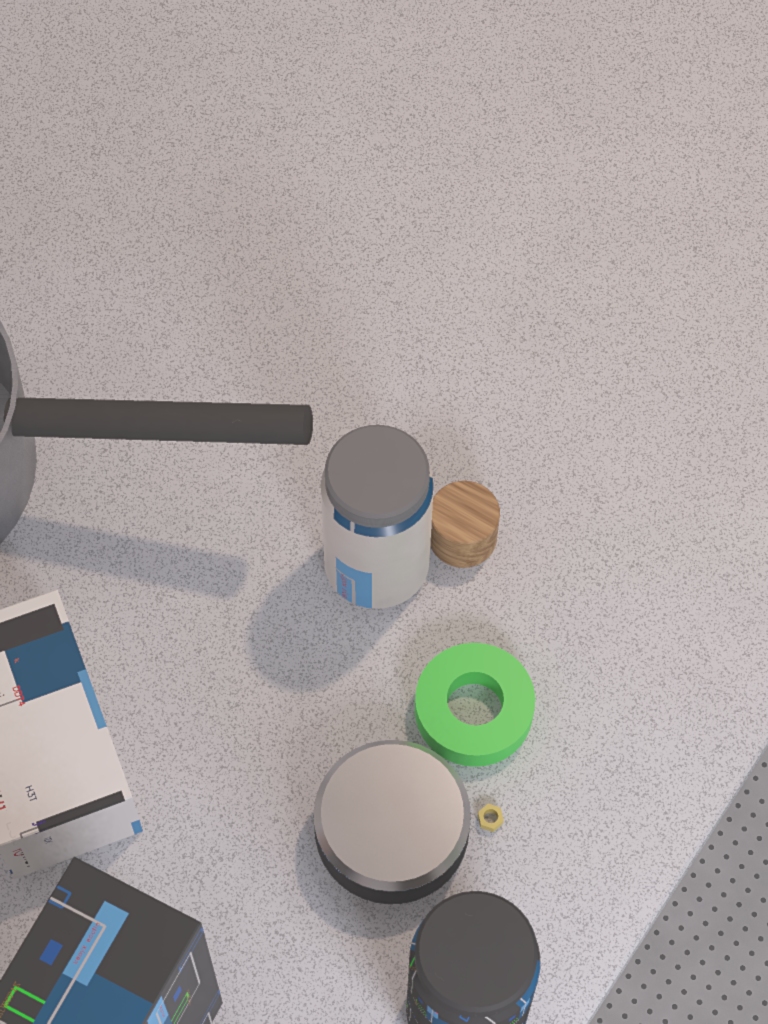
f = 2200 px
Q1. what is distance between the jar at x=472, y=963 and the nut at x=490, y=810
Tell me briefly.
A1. I'd say 6.8 inches.

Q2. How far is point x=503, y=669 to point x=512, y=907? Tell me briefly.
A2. 7.9 inches or so.

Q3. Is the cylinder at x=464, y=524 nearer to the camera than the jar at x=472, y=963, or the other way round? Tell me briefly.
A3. Pretty sure it's the jar.

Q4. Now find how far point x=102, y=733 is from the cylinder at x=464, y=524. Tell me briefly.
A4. The distance is about 9.5 inches.

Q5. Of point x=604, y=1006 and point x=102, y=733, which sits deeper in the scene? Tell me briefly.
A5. Point x=604, y=1006 is more distant.

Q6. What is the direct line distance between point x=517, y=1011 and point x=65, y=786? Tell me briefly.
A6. Straight line: 10.7 inches.

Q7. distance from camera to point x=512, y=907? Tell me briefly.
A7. Close to 41.9 inches.

